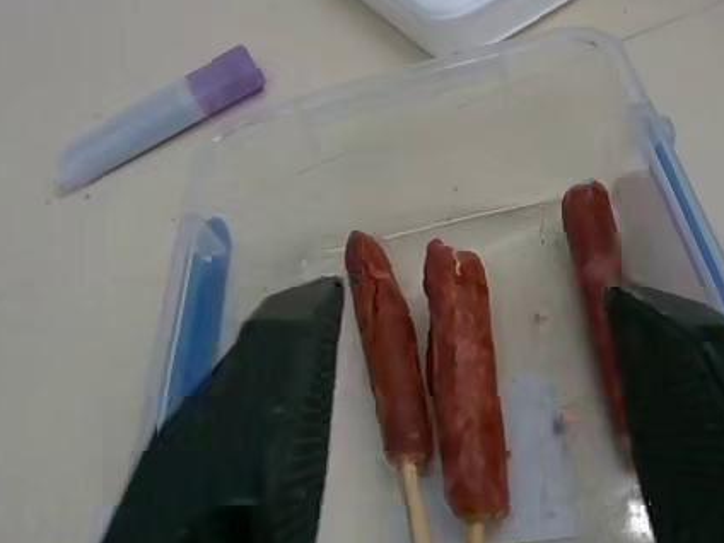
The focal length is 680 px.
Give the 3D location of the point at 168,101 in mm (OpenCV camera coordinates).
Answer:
(-90, -79, 320)

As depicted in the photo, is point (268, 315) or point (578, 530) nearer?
point (268, 315)

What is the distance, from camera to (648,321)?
8.1cm

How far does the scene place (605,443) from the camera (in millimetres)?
181

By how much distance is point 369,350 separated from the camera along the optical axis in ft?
0.695

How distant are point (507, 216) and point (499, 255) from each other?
1.7 centimetres

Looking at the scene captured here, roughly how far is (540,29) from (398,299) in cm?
16.1

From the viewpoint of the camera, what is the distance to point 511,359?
0.678ft

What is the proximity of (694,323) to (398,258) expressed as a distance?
0.564 feet

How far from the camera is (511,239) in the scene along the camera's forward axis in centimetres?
23.3

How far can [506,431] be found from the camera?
0.633 ft

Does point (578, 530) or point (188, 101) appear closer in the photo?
point (578, 530)

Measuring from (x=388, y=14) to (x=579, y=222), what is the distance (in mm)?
169

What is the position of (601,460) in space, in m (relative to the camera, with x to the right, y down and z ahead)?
(0.065, 0.052, 0.178)

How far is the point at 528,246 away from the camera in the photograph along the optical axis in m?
0.229

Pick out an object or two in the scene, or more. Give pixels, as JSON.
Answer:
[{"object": "clear plastic dish", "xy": [414, 106]}]

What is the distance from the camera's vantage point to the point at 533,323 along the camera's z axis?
0.211 meters
